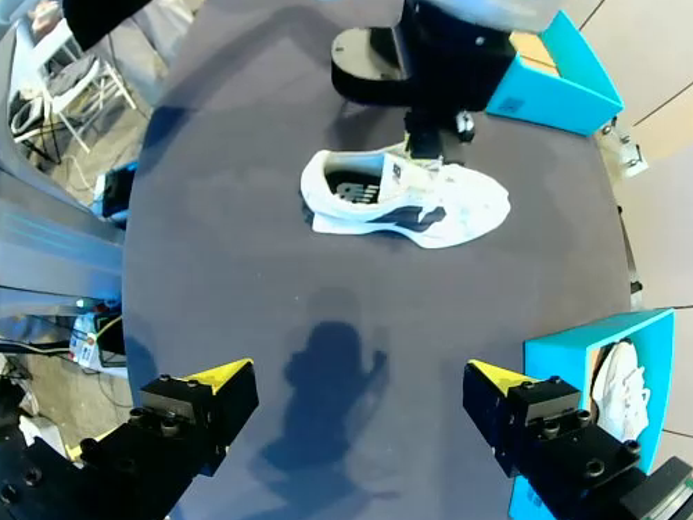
[request] Camera distance of the point at <485, 229>? Reply in plain English.
[reply] It's roughly 14.5 in from the lens.
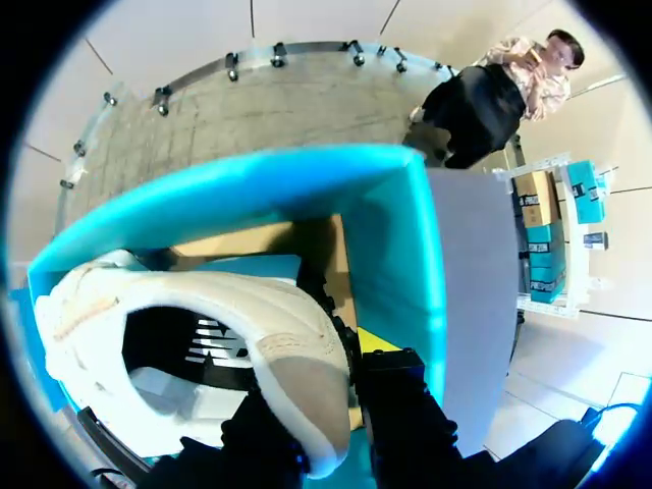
[request] Camera distance of the point at <404, 193>? Reply in plain English.
[reply] It's roughly 3.6 in from the lens.
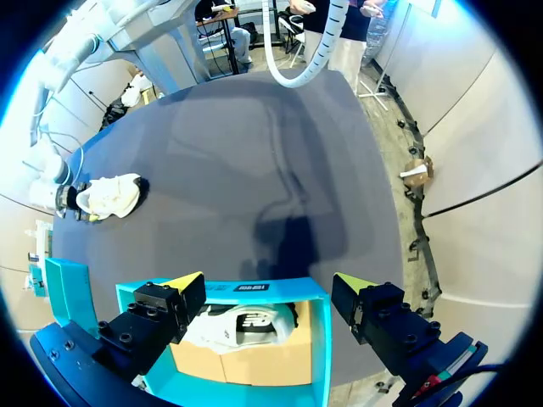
[request] Camera distance of the point at <161, 119>? Reply in plain English.
[reply] It's roughly 18.9 in from the lens.
